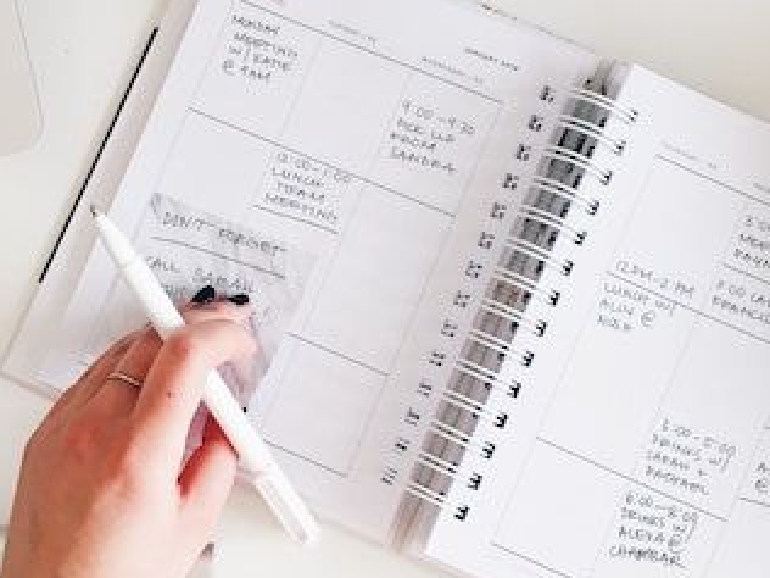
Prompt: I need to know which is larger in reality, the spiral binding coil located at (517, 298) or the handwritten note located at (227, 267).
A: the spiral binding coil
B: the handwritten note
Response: A

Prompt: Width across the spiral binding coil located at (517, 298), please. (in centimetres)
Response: 2.3 cm

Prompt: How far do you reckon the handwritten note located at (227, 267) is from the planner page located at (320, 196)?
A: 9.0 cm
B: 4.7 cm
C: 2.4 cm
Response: B

